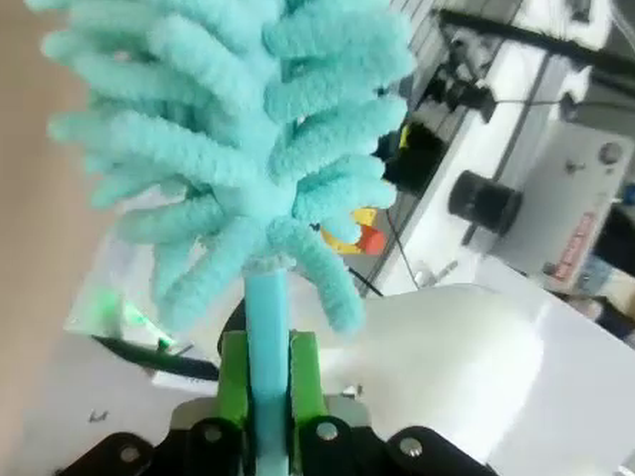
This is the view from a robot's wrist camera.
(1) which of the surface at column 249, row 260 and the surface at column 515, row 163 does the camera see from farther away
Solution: the surface at column 515, row 163
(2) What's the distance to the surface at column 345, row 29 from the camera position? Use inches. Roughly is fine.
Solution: 4 inches
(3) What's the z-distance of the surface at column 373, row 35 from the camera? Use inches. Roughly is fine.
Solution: 4 inches
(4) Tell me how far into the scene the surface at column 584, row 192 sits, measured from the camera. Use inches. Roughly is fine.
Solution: 38 inches
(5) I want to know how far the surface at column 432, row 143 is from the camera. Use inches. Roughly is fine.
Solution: 32 inches
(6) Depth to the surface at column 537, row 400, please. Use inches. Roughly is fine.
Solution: 29 inches
